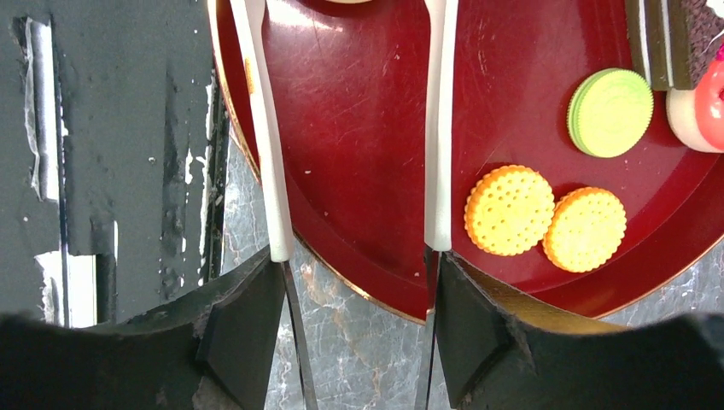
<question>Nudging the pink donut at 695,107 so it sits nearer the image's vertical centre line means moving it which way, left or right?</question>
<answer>left</answer>
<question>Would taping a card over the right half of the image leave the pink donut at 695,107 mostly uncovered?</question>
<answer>no</answer>
